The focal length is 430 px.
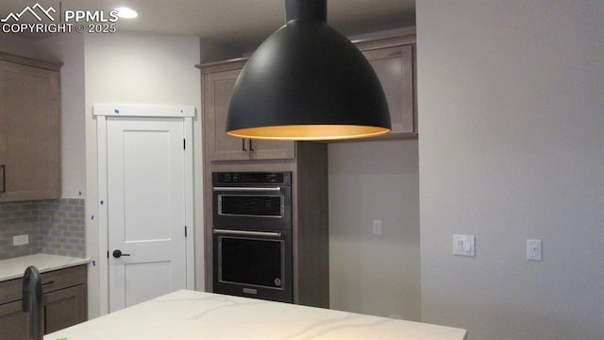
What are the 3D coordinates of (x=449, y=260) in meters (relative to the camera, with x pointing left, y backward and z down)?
(-0.80, -2.33, 0.49)

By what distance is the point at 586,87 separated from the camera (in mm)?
2021

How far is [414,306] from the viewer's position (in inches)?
125

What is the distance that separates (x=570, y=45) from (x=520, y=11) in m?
0.29

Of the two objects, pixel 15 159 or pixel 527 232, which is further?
pixel 15 159

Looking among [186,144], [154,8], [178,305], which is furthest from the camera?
[186,144]

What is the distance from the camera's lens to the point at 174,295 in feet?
6.91

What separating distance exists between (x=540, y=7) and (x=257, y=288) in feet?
8.09

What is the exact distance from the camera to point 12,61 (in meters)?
3.00

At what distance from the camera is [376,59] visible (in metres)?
2.76

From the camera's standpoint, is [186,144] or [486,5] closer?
[486,5]

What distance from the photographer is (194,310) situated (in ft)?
6.13

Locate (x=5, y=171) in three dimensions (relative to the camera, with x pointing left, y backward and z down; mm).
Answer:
(2041, -2941, 10)

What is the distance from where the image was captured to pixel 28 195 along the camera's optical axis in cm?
310

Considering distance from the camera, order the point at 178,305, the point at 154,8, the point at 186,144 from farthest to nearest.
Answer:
1. the point at 186,144
2. the point at 154,8
3. the point at 178,305

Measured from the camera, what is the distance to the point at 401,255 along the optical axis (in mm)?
3209

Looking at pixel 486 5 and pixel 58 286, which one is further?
pixel 58 286

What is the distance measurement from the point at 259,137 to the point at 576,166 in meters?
1.54

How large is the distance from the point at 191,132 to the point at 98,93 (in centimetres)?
72

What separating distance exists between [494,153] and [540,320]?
0.85 meters

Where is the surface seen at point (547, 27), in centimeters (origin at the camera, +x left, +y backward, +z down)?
(-120, -209, -69)

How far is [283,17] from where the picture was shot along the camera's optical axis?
9.77 ft

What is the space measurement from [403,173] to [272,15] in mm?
1476
